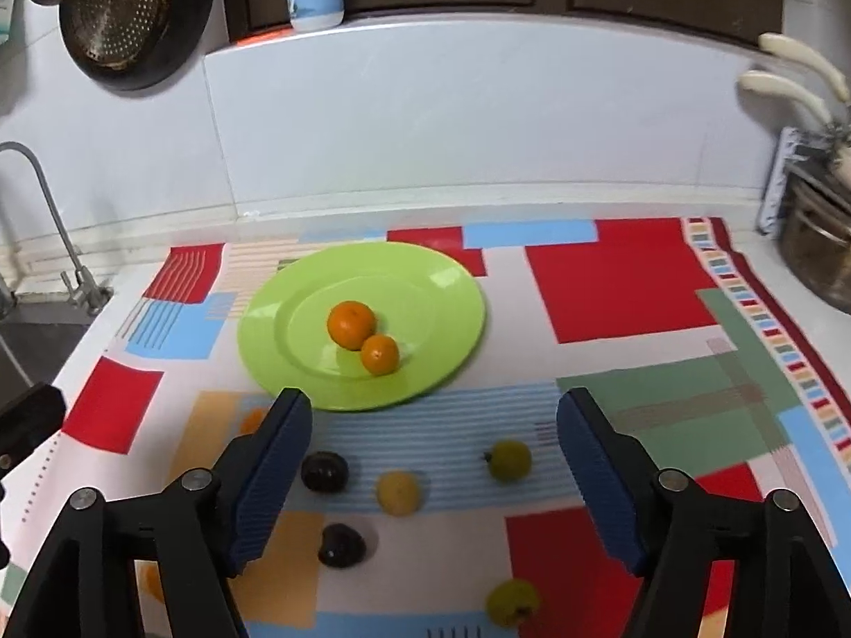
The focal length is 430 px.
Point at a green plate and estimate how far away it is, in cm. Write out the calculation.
Pixel: (426, 299)
Opposite edges: (238, 342), (485, 311)
Span in pixels = √((485 - 238)² + (342 - 311)²) = 249 px
True span ≈ 21.4 cm
Depth = focal length · true span / span in pixels = 430 · 21.4 / 249 = 37.0 cm
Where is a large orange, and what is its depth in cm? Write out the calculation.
Pixel: (352, 321)
Opposite edges: (335, 342), (366, 305)
Span in pixels = √((366 - 335)² + (342 - 305)²) = 48 px
True span ≈ 3.9 cm
Depth = focal length · true span / span in pixels = 430 · 3.9 / 48 = 34.9 cm
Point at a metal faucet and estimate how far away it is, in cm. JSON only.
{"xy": [94, 296], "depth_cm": 43.2}
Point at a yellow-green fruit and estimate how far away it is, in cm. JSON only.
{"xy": [514, 602], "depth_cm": 16.4}
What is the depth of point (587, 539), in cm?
21.0
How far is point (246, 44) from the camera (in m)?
0.37
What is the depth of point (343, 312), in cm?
33.5
